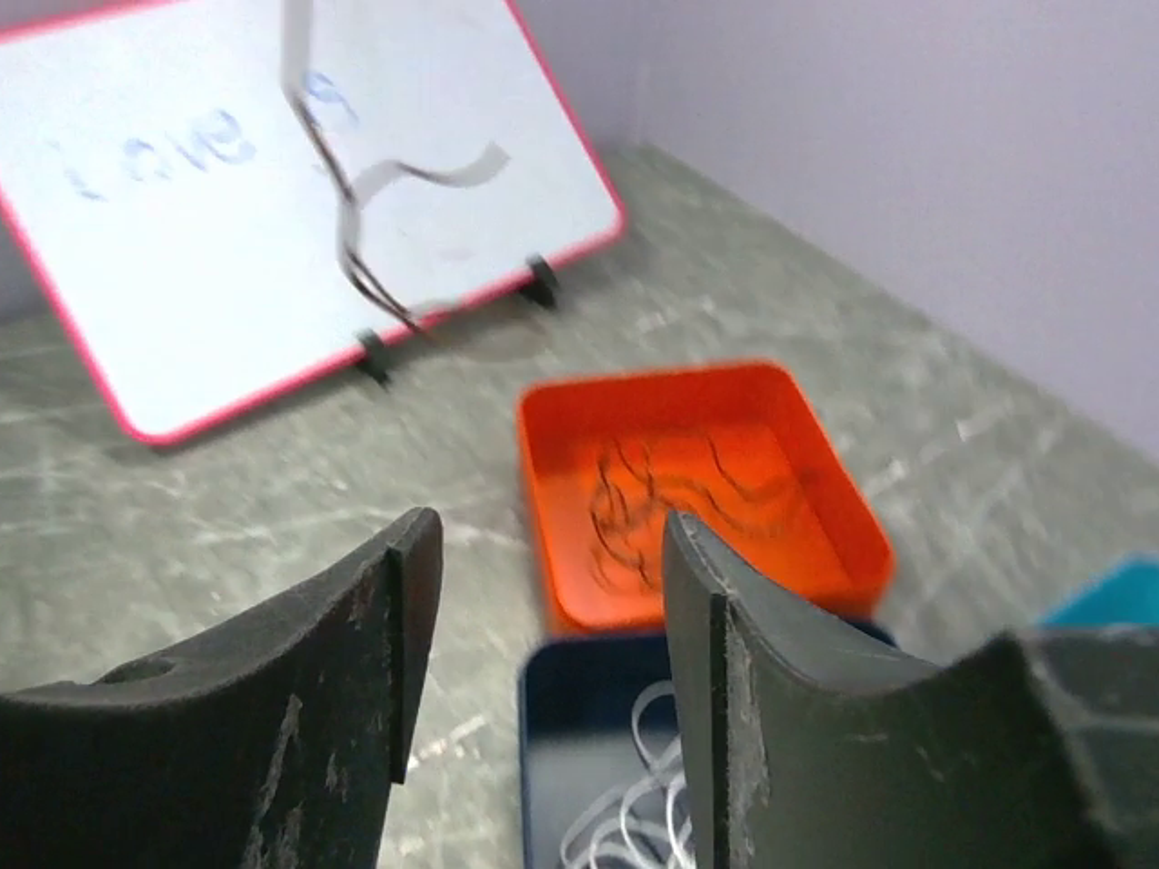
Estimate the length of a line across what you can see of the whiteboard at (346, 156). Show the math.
Actual size ≈ 41.7 cm
Edge pixels: (26, 256), (559, 91)
Size in the image = √((559 - 26)² + (256 - 91)²) = 558 px
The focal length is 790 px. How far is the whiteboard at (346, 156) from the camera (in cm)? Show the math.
Depth = focal length · actual size / size in the image = 790 · 41.7 / 558 = 59.0 cm
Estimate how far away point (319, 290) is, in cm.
57.5
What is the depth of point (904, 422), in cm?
57.5
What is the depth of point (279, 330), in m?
0.560
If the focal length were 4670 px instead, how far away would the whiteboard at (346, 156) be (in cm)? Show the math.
Depth = focal length · actual size / size in the image = 4670 · 41.7 / 558 = 349.0 cm
